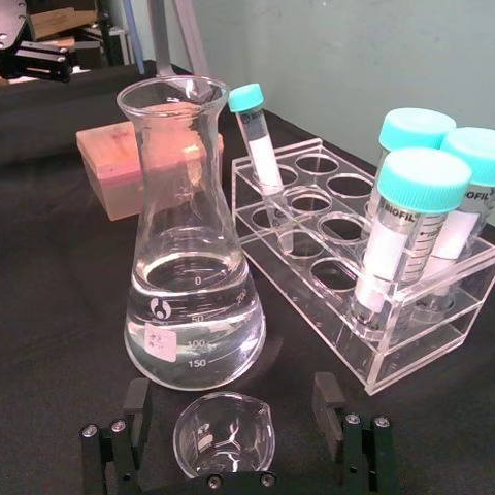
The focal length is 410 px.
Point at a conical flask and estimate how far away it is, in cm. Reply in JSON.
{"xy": [195, 322], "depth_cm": 20.0}
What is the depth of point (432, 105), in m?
0.627
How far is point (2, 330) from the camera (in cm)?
26.3
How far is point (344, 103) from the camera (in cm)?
77.7
